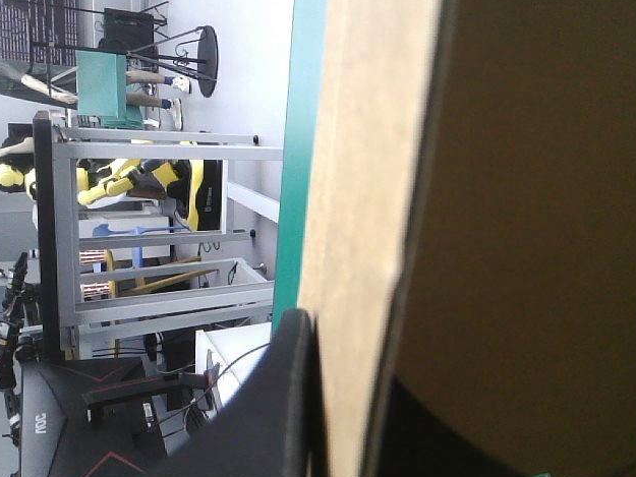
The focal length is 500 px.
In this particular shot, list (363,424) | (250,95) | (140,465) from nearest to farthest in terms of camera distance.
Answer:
(363,424) < (140,465) < (250,95)

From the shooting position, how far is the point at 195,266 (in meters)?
3.08

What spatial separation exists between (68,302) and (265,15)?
176.4 cm

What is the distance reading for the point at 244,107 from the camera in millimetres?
2932

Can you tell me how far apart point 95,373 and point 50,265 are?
1.305 ft

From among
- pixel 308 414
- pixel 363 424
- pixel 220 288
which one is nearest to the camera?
pixel 363 424

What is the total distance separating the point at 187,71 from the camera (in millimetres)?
3797

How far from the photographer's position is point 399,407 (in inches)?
3.05

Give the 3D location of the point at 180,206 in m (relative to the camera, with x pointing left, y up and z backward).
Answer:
(0.925, 0.214, -3.383)

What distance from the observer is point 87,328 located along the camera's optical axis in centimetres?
189.3

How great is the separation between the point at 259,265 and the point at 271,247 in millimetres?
200

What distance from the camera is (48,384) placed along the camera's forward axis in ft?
5.27

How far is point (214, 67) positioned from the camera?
11.193ft

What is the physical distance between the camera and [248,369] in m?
1.58

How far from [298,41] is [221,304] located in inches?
62.20

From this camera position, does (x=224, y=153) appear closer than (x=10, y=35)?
Yes

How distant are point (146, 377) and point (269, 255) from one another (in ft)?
4.11

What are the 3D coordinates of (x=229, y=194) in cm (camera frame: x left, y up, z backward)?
(52.9, 26.3, -299.5)

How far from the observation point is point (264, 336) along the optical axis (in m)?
1.79

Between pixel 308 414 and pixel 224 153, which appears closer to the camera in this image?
pixel 308 414

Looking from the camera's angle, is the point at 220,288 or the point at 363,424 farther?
the point at 220,288

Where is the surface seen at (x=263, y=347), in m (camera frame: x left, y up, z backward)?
(0.184, -0.364, -1.705)

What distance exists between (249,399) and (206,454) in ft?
0.05
